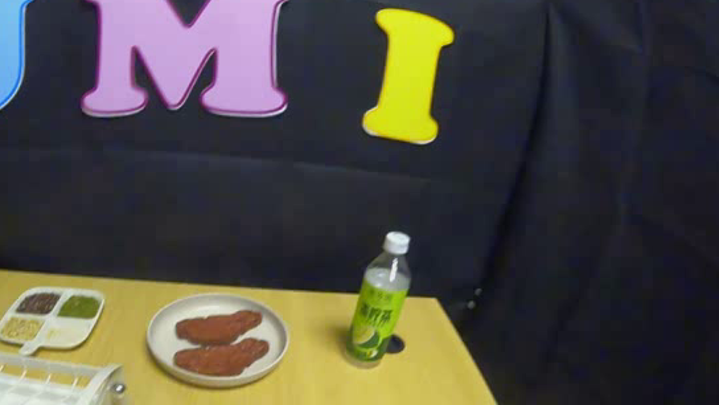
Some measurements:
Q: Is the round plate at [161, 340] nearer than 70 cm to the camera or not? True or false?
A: True.
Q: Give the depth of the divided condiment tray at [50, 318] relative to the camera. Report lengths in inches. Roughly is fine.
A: About 19 in.
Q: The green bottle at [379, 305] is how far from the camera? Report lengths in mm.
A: The depth is 547 mm.
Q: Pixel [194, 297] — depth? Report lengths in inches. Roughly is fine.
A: Roughly 24 in.
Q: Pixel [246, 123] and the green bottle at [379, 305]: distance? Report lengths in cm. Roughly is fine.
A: Straight line: 40 cm.
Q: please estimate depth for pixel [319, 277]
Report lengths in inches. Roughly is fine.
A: Around 34 in.
